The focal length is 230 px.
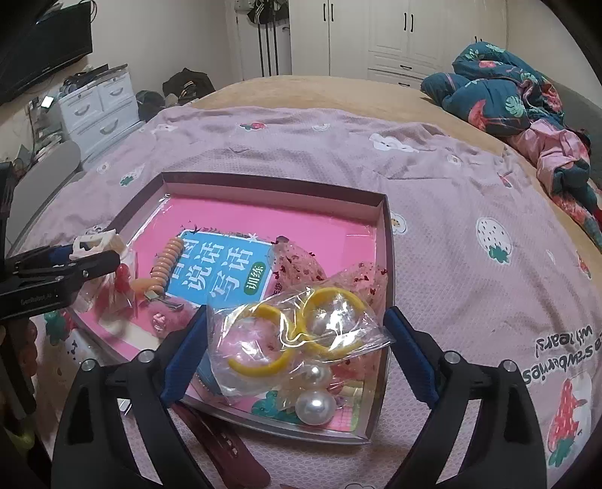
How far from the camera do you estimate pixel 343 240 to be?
0.237 m

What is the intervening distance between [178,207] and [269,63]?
10.482ft

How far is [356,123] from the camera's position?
44.0cm

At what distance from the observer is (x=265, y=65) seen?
239.1 centimetres

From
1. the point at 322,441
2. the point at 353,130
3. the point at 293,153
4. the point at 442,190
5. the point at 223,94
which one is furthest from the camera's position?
the point at 223,94

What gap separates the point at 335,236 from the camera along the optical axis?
0.786 feet

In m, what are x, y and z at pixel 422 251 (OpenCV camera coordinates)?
(0.128, 0.005, 0.216)

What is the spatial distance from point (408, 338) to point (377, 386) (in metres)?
0.058

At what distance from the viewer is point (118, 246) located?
15.7cm

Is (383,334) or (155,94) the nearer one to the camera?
(383,334)

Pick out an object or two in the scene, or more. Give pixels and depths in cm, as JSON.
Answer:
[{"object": "slippery bag", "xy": [297, 339], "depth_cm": 10.6}]

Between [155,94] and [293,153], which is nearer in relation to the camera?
[293,153]

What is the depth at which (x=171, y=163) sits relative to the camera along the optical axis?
34.9 cm

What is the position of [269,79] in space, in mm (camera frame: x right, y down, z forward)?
(-177, -1025, 1131)

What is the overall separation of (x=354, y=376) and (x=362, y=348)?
0.178 ft

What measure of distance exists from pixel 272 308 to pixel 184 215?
0.215 m

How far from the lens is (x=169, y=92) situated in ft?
4.884

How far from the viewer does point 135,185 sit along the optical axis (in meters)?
0.311
